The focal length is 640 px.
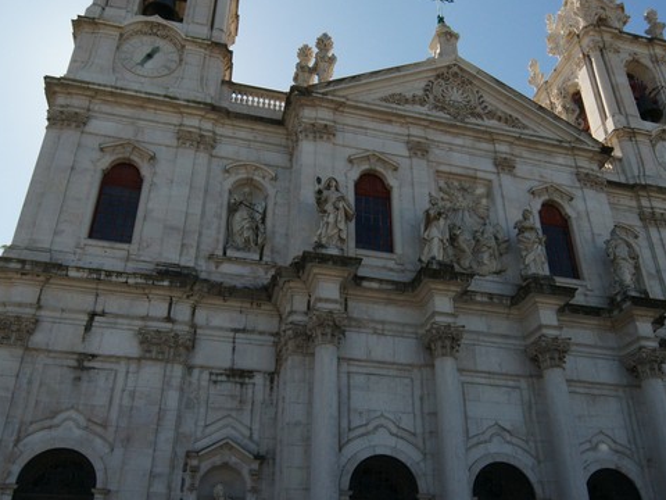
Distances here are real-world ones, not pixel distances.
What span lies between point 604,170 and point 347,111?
1022cm

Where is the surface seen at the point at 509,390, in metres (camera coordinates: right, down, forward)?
(4.56, 3.65, 15.91)

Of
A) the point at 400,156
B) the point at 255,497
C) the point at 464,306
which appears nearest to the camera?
the point at 255,497

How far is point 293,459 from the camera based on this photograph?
1389 cm

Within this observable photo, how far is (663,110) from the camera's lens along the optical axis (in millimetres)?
26384

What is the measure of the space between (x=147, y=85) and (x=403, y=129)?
779cm

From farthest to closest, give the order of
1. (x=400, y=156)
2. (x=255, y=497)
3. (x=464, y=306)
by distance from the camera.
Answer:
(x=400, y=156) → (x=464, y=306) → (x=255, y=497)

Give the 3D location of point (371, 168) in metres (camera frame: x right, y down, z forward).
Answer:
(1.16, -2.31, 19.24)

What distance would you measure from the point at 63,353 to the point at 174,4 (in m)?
13.7

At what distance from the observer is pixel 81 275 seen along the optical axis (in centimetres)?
1533

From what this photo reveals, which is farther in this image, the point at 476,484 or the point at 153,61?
the point at 153,61

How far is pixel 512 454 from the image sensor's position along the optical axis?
588 inches

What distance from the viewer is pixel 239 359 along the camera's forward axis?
50.3 feet

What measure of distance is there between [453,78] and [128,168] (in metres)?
11.2

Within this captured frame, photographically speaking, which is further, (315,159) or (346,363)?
(315,159)

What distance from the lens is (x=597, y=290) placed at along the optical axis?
1897 cm

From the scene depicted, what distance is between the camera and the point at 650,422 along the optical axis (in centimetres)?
1609

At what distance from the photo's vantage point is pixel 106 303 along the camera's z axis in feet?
50.1

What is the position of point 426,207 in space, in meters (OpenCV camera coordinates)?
(2.70, -1.13, 18.39)

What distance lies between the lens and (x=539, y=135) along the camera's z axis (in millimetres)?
21600

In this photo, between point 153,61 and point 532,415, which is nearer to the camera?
point 532,415

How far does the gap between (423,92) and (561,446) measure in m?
12.3

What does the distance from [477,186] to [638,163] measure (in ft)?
25.3
